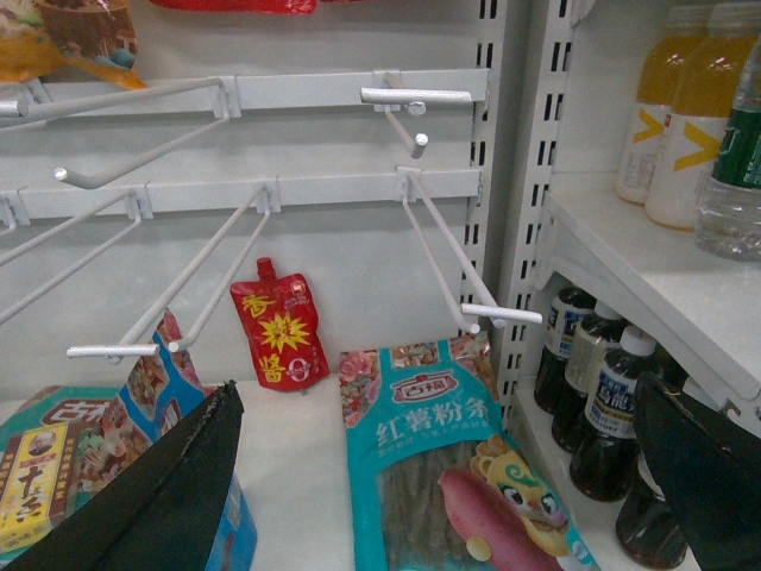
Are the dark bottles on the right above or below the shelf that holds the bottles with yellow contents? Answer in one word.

Below

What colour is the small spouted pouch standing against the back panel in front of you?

The spouted pouch is red.

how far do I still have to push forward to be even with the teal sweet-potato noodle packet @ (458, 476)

Around 222 millimetres forward.

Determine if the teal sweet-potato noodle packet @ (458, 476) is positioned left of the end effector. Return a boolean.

false

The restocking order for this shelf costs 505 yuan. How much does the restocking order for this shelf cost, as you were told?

The restocking order costs 505 yuan.

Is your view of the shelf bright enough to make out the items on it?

Yes, the shelf is lit well enough to make out the items clearly.

